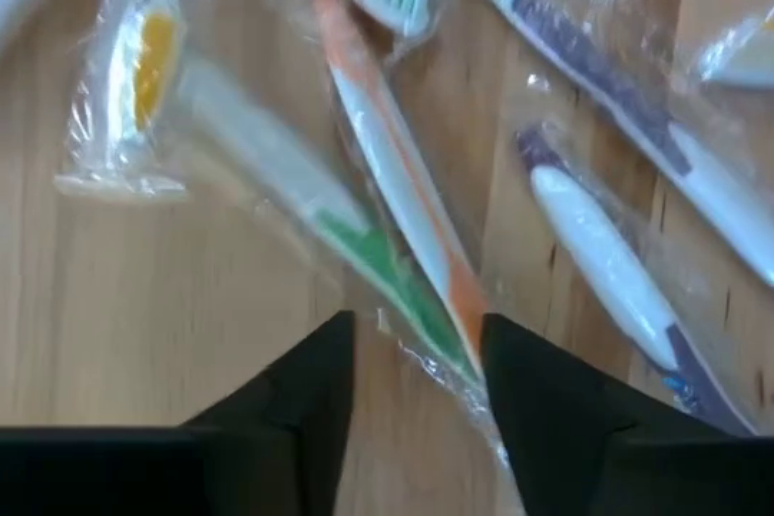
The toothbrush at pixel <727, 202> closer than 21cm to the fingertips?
Yes.
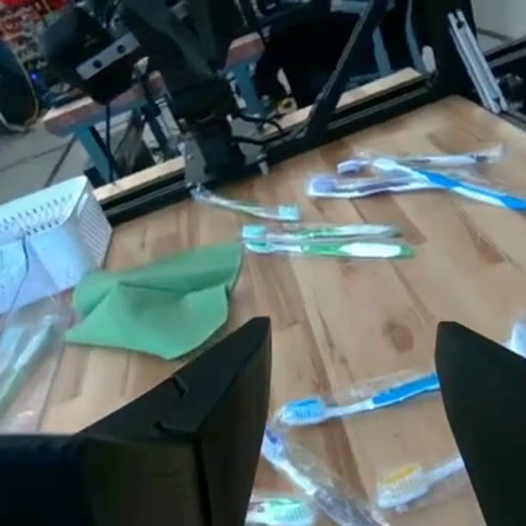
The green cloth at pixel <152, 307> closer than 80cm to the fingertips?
Yes.
